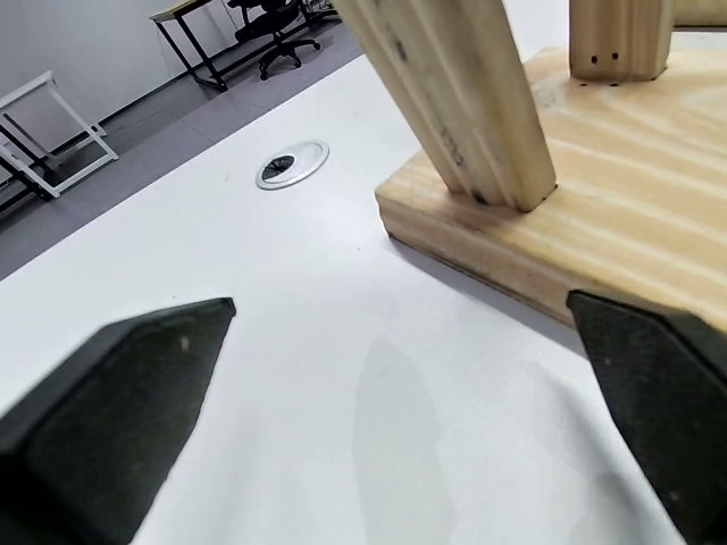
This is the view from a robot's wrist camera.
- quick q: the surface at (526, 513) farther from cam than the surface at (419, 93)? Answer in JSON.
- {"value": false}
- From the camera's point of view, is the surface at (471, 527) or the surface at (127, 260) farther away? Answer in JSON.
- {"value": "surface at (127, 260)"}
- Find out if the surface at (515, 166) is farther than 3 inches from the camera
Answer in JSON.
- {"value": true}
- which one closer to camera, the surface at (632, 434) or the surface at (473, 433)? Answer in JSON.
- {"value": "surface at (632, 434)"}
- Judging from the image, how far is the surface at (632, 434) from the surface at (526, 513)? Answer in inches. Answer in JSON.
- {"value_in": 1.9}
